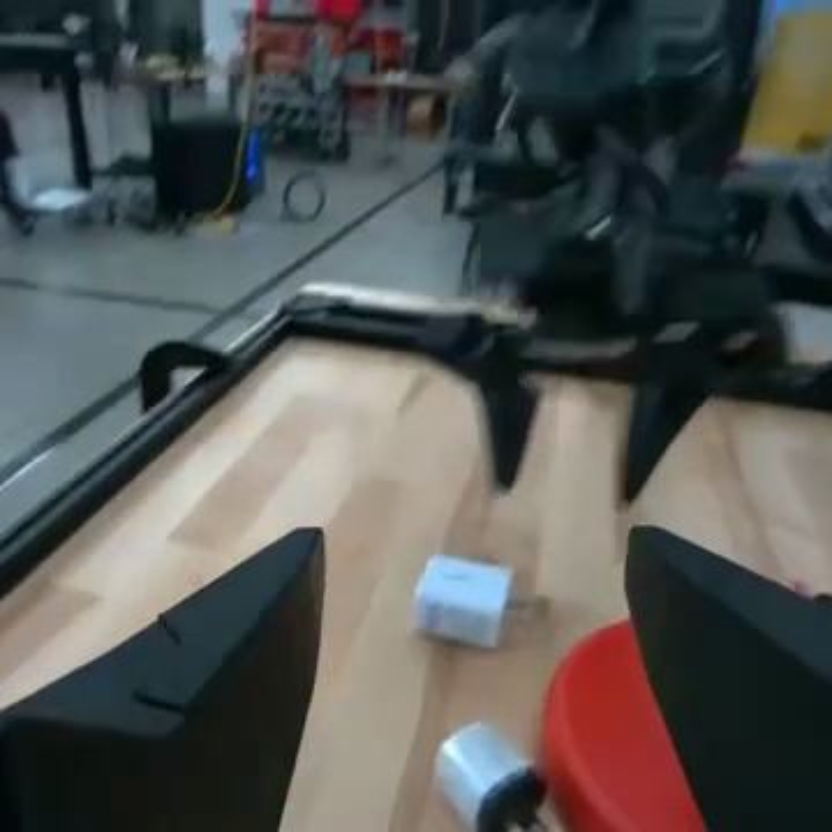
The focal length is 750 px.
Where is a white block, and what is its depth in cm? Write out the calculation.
Location: (461, 585)
Edge pixels: (418, 592), (506, 609)
Size in the image = √((506 − 418)² + (609 − 592)²) = 90 px
Real size ≈ 4.4 cm
Depth = focal length × real size ÷ size in the image = 750 × 4.4 ÷ 90 = 36.7 cm
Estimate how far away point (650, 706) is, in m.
0.31
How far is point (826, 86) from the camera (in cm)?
91.3
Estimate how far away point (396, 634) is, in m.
0.38
